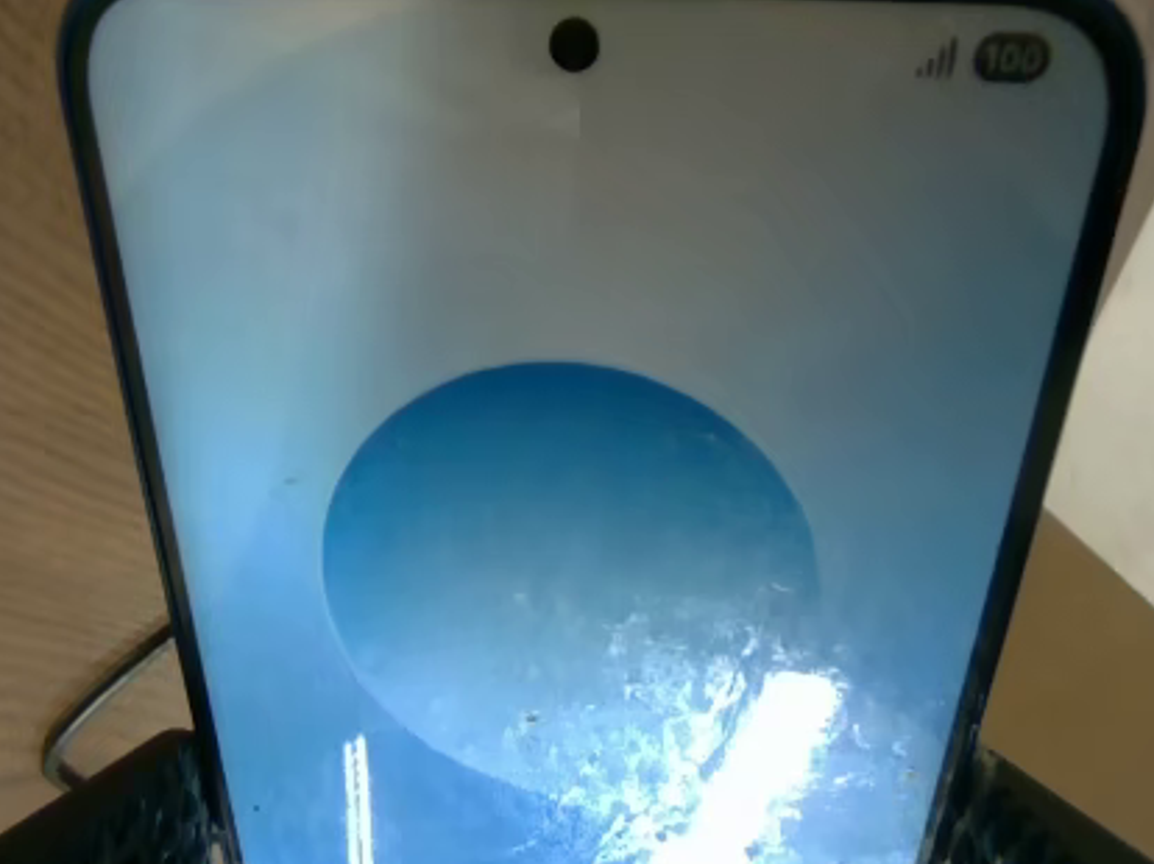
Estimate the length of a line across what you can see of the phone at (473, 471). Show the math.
Actual size: about 7.2 cm
Opposite edges: (143, 471), (1046, 471)
Size in the image = 1046 - 143 = 903 px
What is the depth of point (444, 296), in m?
0.07
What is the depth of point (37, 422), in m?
0.18
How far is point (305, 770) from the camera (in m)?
0.09
